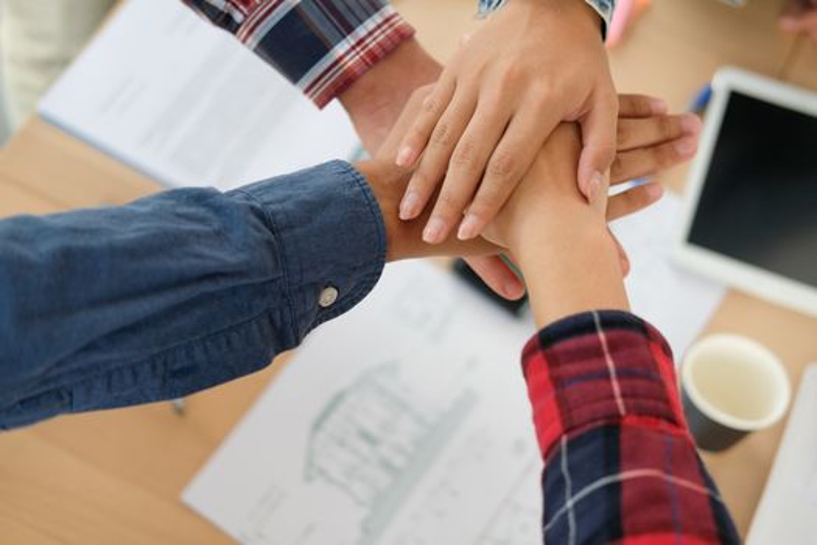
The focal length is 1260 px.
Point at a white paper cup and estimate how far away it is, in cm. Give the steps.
Location: (732, 390)
Edges: (696, 443), (761, 344)
Size in the image = sqrt((761 - 696)**2 + (443 - 344)**2) = 118 px
Actual size ~ 8.5 cm
Depth = focal length * actual size / size in the image = 1260 * 8.5 / 118 = 90.8 cm
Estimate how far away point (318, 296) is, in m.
0.803
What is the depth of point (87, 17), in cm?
125.7
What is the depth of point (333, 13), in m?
0.928
